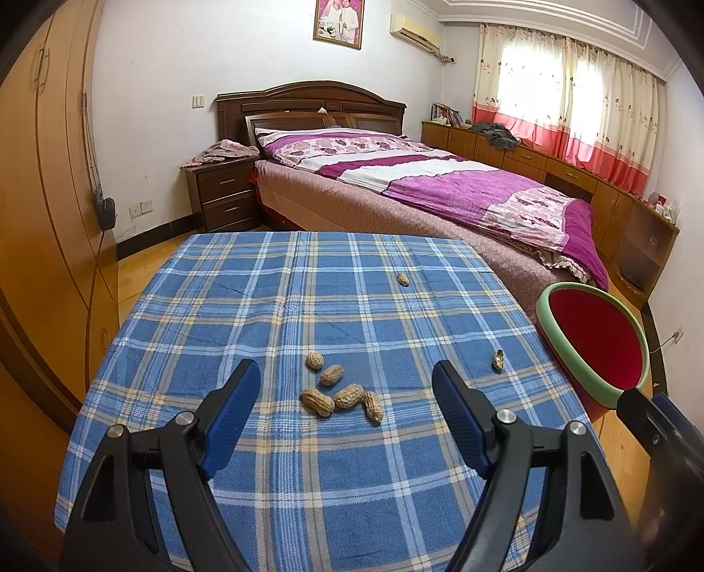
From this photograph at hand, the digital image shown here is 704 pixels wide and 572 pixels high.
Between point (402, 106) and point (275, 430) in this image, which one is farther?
point (402, 106)

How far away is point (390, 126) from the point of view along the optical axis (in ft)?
8.372

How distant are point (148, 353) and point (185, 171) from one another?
183.2 cm

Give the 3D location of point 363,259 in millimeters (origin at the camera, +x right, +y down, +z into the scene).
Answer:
(23, -50, 432)

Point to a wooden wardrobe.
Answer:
(40, 197)

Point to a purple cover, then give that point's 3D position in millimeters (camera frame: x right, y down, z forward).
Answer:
(440, 188), at (357, -398, 959)

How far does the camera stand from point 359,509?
151 mm

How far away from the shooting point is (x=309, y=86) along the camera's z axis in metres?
1.765

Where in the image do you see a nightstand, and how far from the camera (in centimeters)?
(220, 193), 149.9 centimeters

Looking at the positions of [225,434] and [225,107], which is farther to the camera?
[225,107]

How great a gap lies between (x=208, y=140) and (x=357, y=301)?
190.3cm

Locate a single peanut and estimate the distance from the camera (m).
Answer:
(403, 279), 0.384 m

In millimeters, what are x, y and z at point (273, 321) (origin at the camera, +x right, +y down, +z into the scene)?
(-88, 35, 305)

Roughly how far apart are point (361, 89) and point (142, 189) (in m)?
2.127

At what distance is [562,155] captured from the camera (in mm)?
2051

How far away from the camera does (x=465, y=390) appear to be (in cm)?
8.9

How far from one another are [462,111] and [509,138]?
2.899 ft

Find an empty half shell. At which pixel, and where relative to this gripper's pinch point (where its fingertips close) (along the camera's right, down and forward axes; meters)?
[498,359], offset (0.169, 0.042, 0.135)

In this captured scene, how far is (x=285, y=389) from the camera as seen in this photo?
235 millimetres

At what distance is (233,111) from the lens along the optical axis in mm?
1514

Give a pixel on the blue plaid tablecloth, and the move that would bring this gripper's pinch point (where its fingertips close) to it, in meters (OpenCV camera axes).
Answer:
[308,484], offset (-0.030, 0.111, 0.034)

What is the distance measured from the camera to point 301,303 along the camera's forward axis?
0.335m

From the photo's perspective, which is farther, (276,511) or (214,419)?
(276,511)
